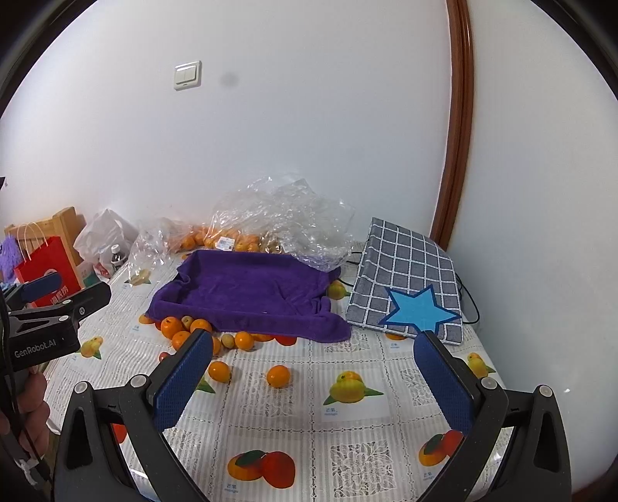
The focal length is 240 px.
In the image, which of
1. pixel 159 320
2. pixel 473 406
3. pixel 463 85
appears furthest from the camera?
pixel 463 85

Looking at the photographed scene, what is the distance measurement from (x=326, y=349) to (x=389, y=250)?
0.976 ft

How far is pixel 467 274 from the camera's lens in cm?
57.9

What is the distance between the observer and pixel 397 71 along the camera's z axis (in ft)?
1.568

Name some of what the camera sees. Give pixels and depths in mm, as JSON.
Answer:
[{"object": "towel tray", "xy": [250, 289], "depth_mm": 498}, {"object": "orange", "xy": [277, 375], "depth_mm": 307}]

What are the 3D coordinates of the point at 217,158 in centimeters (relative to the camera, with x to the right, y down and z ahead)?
(-28.2, -30.5, 61.0)

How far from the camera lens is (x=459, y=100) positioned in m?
0.473

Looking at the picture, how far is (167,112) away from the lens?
514 mm

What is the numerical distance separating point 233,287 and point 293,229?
8.25 inches

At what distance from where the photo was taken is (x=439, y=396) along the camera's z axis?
0.076 metres

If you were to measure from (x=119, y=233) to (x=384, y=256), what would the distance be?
82.8 centimetres

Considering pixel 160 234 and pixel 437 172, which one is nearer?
pixel 160 234

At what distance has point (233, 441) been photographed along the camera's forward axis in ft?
0.751

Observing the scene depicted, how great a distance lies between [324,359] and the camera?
1.189ft

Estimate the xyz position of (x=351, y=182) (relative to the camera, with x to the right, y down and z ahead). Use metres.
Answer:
(0.110, -0.233, 0.659)

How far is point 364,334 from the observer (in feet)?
1.345

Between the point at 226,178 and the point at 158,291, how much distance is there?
39.0 cm

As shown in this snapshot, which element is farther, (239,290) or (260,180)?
(260,180)
